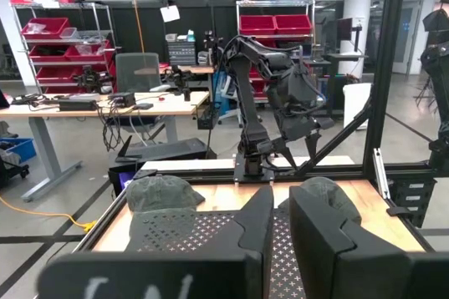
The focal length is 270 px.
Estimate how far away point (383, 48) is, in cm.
69.9
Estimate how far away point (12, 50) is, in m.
4.343
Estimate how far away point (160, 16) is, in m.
4.284
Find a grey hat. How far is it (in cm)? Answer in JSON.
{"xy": [161, 192], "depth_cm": 67.6}
